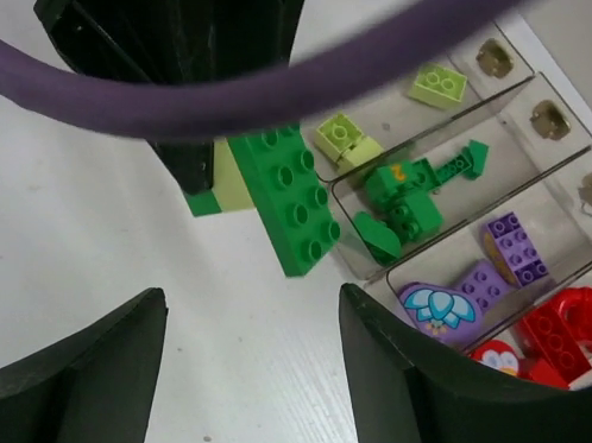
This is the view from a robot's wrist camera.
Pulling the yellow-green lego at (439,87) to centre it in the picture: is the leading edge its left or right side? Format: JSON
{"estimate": "left"}
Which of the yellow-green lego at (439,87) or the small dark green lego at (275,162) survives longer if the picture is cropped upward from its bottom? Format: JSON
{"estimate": "the yellow-green lego"}
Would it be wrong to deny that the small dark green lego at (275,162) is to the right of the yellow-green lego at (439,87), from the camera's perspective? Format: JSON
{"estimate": "no"}
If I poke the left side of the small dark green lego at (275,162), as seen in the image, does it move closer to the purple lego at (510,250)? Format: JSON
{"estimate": "yes"}
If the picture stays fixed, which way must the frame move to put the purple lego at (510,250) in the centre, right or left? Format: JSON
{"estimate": "right"}
